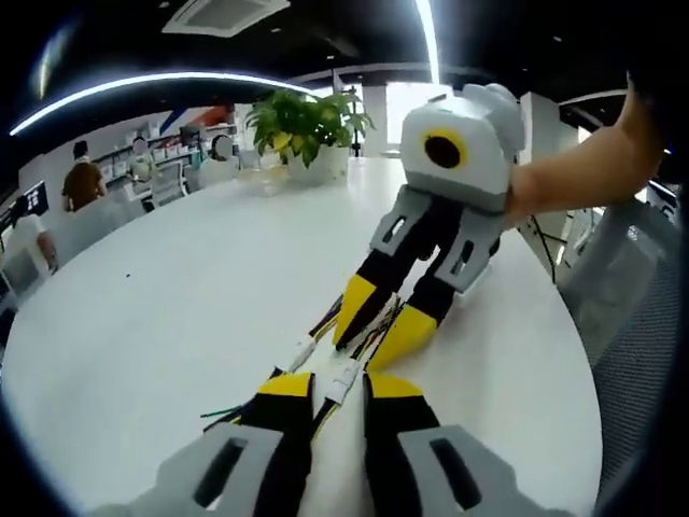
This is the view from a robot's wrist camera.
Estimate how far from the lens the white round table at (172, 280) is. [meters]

About 0.235 m

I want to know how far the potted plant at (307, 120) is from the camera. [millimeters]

About 523 mm

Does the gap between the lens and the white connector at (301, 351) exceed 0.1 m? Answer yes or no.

Yes

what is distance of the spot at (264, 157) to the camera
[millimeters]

About 648 mm

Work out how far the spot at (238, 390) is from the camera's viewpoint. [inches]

About 4.8 in

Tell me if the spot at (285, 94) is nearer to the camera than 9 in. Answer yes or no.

No

